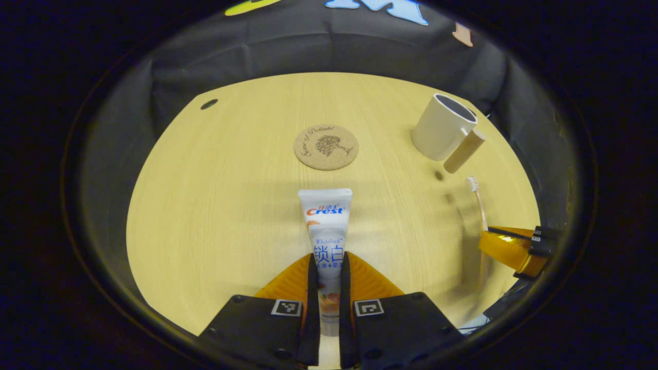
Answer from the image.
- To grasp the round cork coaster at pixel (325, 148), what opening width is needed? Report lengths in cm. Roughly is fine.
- Roughly 9 cm
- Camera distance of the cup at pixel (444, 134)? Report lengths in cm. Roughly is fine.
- Roughly 18 cm
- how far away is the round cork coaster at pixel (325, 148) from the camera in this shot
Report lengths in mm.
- Roughly 217 mm
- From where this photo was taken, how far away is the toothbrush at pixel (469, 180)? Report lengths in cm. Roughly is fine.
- Roughly 16 cm
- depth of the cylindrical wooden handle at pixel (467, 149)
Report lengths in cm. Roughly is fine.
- Roughly 15 cm
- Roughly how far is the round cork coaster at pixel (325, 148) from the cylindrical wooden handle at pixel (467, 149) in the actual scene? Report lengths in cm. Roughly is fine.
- Roughly 19 cm
